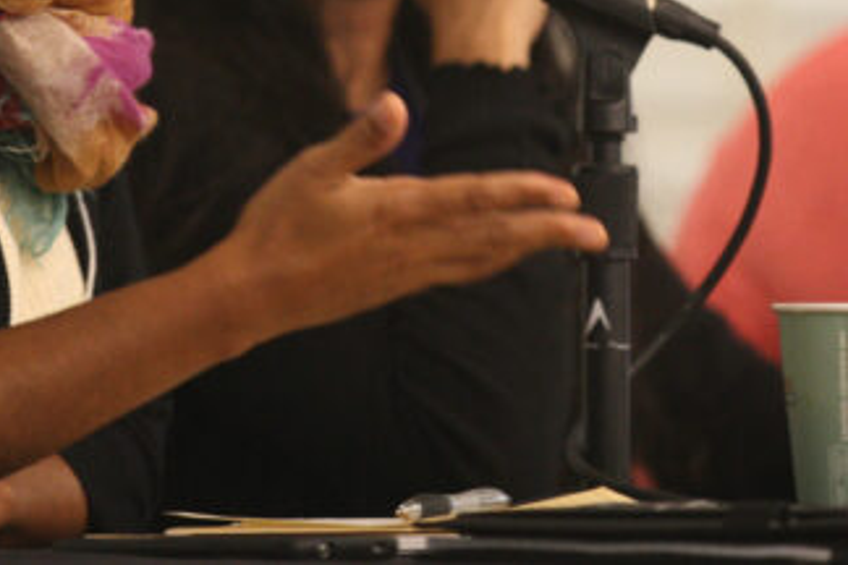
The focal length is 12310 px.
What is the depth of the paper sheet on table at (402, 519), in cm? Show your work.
Edge pixels: (164, 533), (627, 498)
Physical size ≈ 22.1 cm
Size in the image = √((627 - 164)² + (533 - 498)²) = 464 px
Distance = focal length × physical size / size in the image = 12310 × 22.1 / 464 = 586.3 cm
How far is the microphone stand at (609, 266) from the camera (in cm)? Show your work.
Edge pixels: (606, 25), (612, 483)
Physical size ≈ 22.5 cm
Size in the image = √((612 - 606)² + (483 - 25)²) = 458 px
Distance = focal length × physical size / size in the image = 12310 × 22.5 / 458 = 604.7 cm
